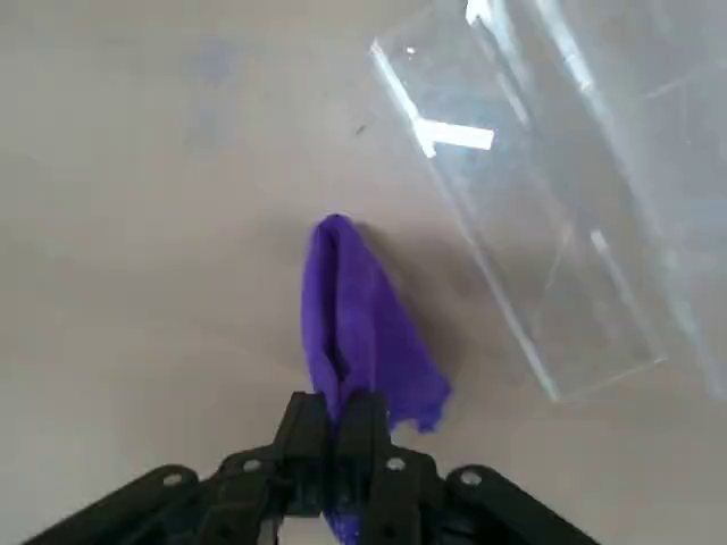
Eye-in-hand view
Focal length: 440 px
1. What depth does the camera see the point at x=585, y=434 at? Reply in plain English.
Looks like 35.5 cm.
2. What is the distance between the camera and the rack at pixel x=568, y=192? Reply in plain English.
Depth: 31.6 cm.
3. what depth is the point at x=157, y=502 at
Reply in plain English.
I'd estimate 8.9 cm.
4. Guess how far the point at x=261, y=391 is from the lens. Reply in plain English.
About 38.9 cm from the camera.
